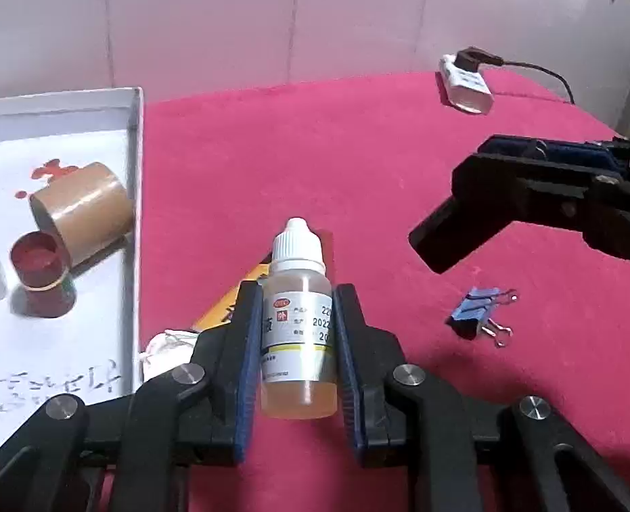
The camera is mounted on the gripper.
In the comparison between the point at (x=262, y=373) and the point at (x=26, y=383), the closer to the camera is the point at (x=262, y=373).
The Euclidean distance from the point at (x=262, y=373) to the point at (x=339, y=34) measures 0.43 meters.
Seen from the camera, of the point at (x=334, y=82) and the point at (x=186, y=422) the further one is the point at (x=334, y=82).
